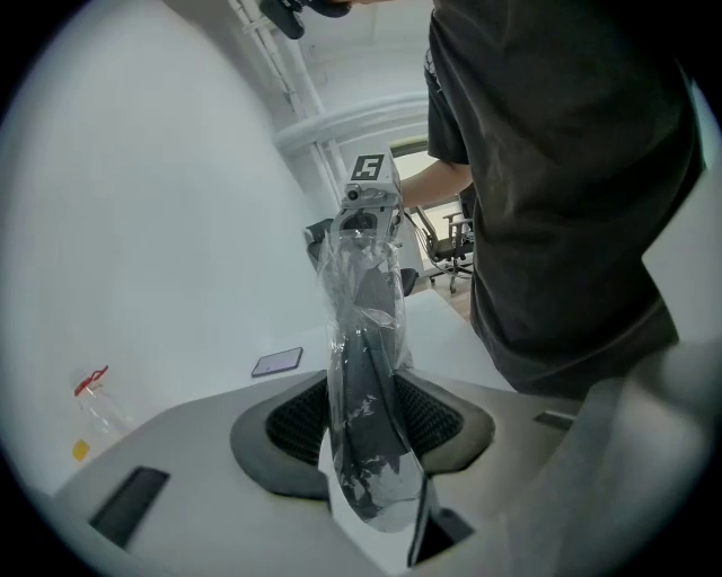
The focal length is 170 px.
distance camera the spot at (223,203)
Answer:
19.4 inches
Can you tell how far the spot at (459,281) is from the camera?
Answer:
72.8 inches
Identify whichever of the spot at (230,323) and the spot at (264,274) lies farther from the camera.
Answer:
the spot at (264,274)
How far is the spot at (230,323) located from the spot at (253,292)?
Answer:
6.8 inches
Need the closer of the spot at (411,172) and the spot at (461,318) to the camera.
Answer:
the spot at (461,318)
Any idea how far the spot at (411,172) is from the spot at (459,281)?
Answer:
59.8 inches
